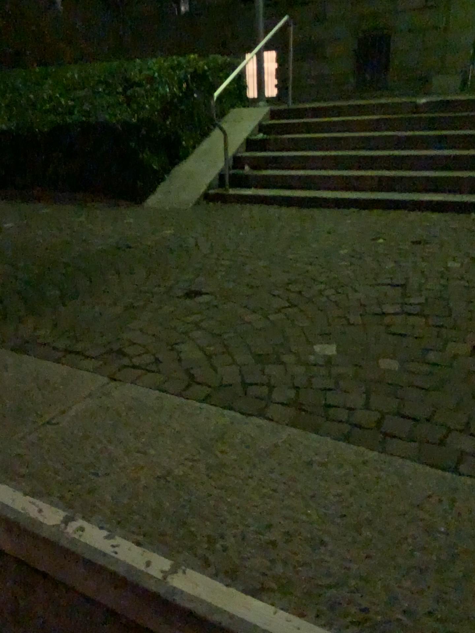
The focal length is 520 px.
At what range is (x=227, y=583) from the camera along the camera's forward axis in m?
1.09

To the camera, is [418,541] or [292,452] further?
[292,452]

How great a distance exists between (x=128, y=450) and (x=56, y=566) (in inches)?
14.2

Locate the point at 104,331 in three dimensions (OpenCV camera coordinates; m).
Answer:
(-0.60, 0.10, 2.38)

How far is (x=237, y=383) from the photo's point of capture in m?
1.88

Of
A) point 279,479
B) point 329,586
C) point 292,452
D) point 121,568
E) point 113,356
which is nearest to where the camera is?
point 329,586

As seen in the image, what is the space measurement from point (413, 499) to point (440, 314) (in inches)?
49.9

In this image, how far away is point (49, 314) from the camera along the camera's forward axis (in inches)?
103

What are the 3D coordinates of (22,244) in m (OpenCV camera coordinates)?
(-1.62, -0.49, 3.96)

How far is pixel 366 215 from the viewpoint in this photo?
4438mm

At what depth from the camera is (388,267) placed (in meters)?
3.03

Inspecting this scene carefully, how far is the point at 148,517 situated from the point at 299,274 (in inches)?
76.5

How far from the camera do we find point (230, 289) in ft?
9.27

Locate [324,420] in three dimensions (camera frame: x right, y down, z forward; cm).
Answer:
(28, 35, 164)

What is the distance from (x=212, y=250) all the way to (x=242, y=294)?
0.92 m

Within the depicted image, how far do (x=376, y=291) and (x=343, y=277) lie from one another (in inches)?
11.0

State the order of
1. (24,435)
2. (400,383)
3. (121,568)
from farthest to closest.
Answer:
1. (400,383)
2. (24,435)
3. (121,568)

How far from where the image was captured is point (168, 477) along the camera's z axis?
141 cm

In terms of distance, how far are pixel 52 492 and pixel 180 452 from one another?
356mm

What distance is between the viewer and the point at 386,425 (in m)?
1.60

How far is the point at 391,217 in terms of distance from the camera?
14.0ft

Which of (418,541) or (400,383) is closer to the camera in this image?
(418,541)

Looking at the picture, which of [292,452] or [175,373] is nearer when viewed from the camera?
[292,452]
